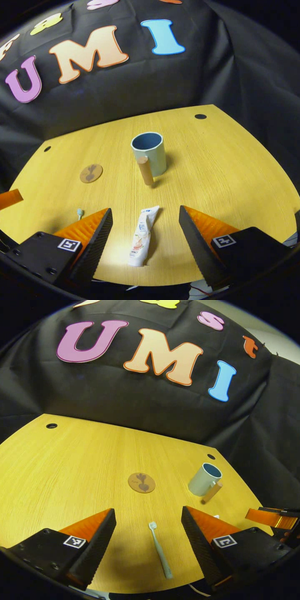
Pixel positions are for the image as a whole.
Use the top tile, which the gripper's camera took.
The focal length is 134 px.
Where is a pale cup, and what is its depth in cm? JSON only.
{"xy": [149, 152], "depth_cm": 28.4}
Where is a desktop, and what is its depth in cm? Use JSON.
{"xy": [231, 175], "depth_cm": 27.7}
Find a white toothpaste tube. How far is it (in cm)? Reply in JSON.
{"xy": [141, 236], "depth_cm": 20.1}
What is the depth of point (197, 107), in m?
0.638
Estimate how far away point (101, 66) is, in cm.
48.5
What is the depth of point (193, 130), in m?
0.465
